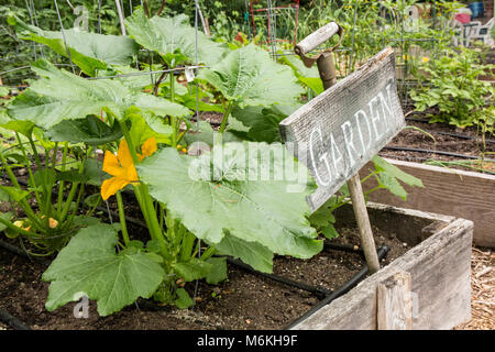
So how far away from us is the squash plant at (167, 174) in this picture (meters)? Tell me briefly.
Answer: Around 1.32 m.
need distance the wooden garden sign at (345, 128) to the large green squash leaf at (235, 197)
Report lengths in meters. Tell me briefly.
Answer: Roughly 0.32 m in a straight line.
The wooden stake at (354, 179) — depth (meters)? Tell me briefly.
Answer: Around 1.62 m.
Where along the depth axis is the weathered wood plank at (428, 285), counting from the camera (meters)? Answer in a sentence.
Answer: I'd say 1.68 m.
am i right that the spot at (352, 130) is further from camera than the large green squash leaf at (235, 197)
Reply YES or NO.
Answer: YES
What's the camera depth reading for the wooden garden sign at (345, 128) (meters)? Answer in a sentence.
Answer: I'd estimate 1.51 m.
